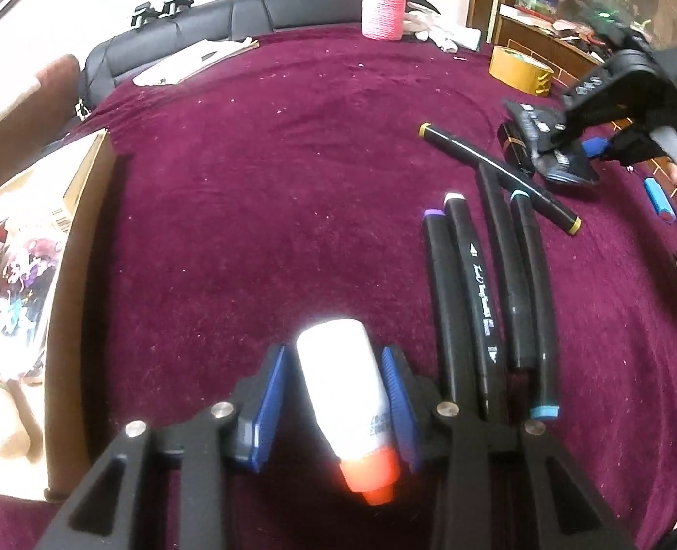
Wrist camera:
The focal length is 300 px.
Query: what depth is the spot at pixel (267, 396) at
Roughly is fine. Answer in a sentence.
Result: The spot at pixel (267, 396) appears at a camera distance of 8 cm.
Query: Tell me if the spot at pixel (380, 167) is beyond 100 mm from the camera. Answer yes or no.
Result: yes
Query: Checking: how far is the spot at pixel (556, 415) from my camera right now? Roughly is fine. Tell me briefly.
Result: The depth of the spot at pixel (556, 415) is 10 cm.
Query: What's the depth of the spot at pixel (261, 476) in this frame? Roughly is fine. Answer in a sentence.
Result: The camera is separated from the spot at pixel (261, 476) by 10 cm.
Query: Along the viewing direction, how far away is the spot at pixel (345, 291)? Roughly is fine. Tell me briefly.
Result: The spot at pixel (345, 291) sits 15 cm from the camera.
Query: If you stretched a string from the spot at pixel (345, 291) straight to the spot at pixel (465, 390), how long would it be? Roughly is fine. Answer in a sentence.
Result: The actual distance between the spot at pixel (345, 291) and the spot at pixel (465, 390) is close to 7 cm.
